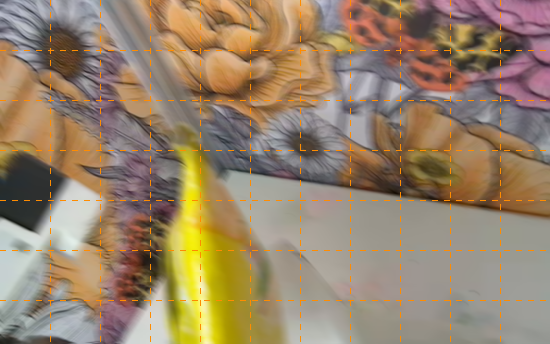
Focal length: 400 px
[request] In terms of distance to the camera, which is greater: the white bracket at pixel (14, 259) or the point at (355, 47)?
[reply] point at (355, 47)
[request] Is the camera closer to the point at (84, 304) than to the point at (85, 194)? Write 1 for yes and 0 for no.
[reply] 0
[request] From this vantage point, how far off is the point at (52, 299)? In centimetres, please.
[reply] 48.6
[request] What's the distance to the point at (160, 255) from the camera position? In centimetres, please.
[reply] 64.1
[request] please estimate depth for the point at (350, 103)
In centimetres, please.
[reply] 49.0
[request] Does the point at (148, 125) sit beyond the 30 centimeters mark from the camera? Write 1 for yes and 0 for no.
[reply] 1
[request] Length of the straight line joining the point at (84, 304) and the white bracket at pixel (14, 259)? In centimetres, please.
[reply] 42.1
